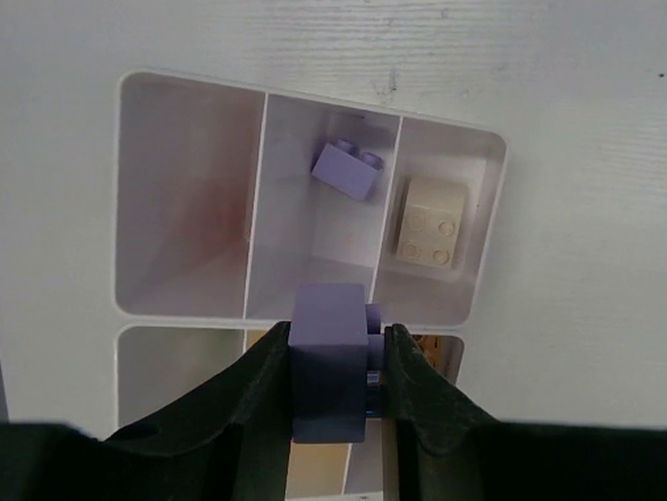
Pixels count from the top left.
### Can you tell how far the spot at (155, 241) is from the camera? Measure in centimeters.
22.4 cm

### How far is the spot at (620, 230) from me, looking through this camera? Measure in centimeters.
28.7 cm

### How far from the spot at (620, 230) is the spot at (270, 29)? Measure in centimeters.
23.1 cm

### Depth estimate for the spot at (270, 29), please. Measure in centimeters.
30.3 cm

### I'd like the distance from the camera to the spot at (448, 304). Measure in centimeters.
27.2 cm

### Checking: how far is the spot at (278, 82) from my camera right now? Measure in centimeters.
30.9 cm

